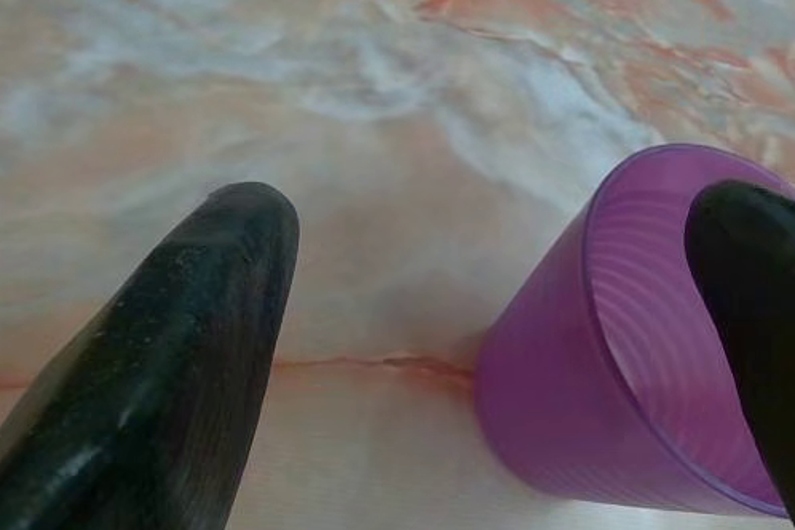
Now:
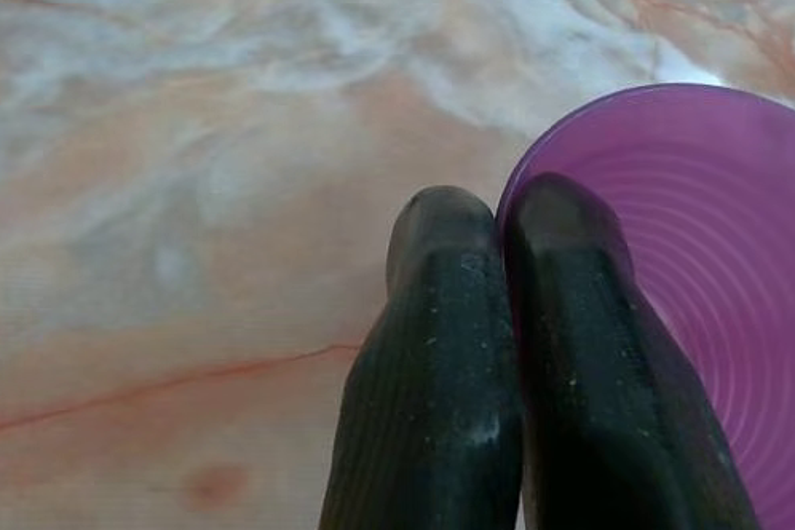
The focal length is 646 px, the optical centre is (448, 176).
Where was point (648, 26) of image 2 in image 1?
[645, 118]
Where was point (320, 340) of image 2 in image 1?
[329, 350]
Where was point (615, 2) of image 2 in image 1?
[619, 91]
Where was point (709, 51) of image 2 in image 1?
hidden
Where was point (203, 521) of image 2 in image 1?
hidden
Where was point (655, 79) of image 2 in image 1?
hidden
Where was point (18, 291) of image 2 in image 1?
[48, 256]
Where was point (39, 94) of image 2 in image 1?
[91, 74]
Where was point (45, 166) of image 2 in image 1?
[89, 143]
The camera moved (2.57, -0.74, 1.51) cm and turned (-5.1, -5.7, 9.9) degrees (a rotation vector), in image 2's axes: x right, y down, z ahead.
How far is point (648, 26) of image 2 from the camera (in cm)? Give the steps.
Match in image 1: (645, 118)
Lens distortion: small
With the camera's turn undone = (645, 118) rotated by (5.1, 5.7, -9.9) degrees = (702, 16)
Disparity in x = 702 − 648 = 54 px
Pixels from centre = 702 − 448 = 254 px
Depth = (focal length × move right − pixels from centre × move ahead) / disparity = (646 × 2.57 − 254 × 1.51) / 54 = (1660.22 − 383.54) / 54 = 1276.68 / 54 = 23.6 cm
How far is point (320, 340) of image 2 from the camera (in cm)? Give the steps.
Match in image 1: (329, 350)
Lens distortion: small
With the camera's turn undone = (329, 350) rotated by (5.1, 5.7, -9.9) degrees = (422, 300)
Disparity in x = 422 − 320 = 102 px
Pixels from centre = 422 − 448 = -26 px
Depth = (focal length × move right − pixels from centre × move ahead) / disparity = (646 × 2.57 − (-26) × 1.51) / 102 = (1660.22 − (-39.26)) / 102 = 1699.48 / 102 = 16.7 cm
